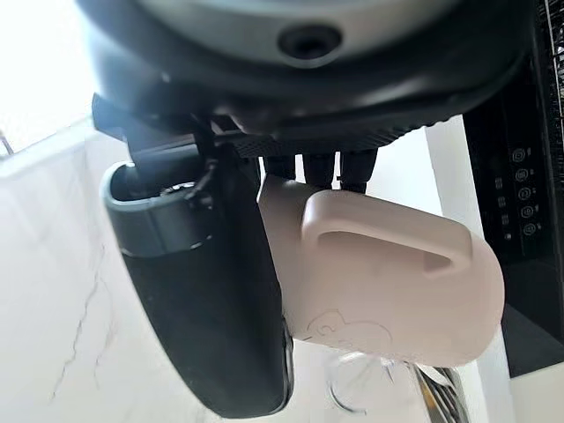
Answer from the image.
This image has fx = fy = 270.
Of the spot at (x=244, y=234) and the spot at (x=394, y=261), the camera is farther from the spot at (x=394, y=261).
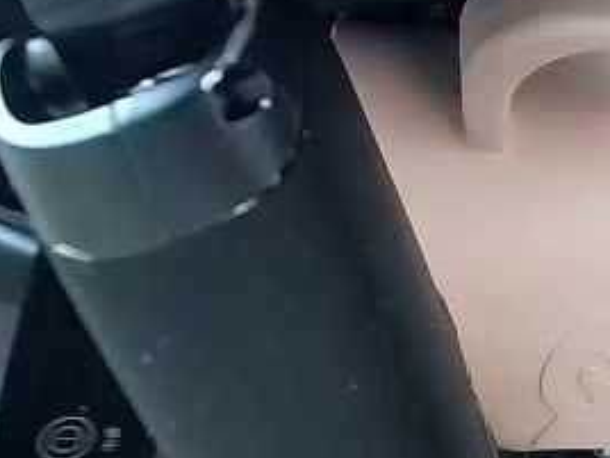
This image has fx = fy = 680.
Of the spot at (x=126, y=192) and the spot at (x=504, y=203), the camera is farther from the spot at (x=504, y=203).
